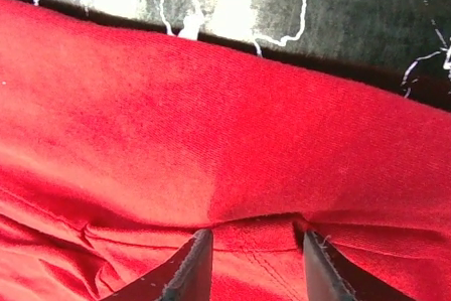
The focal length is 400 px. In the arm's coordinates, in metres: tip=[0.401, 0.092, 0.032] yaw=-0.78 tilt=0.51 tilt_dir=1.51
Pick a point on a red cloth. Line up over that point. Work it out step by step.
Red cloth: at (93, 142)
Where the gripper would land: (263, 227)
Error right in the image ≈ -0.080 m
Error up in the image ≈ 0.024 m
Image right, in the arm's axes = (cos(yaw), sin(yaw)) = (cos(-0.78), sin(-0.78)) = (0.711, -0.703)
Image up, in the arm's axes = (-sin(yaw), cos(yaw)) = (0.703, 0.711)
Move = error right × image right + error up × image up = -0.080 × (0.711, -0.703) + 0.024 × (0.703, 0.711) = (-0.040, 0.073) m
Goal = tip + move = (0.401, 0.092) + (-0.040, 0.073) = (0.361, 0.165) m
Length of the move = √((-0.040)² + 0.073²) = 0.083 m
Already lined up (within 0.02 m)? 0.083 ≥ 0.02, so no
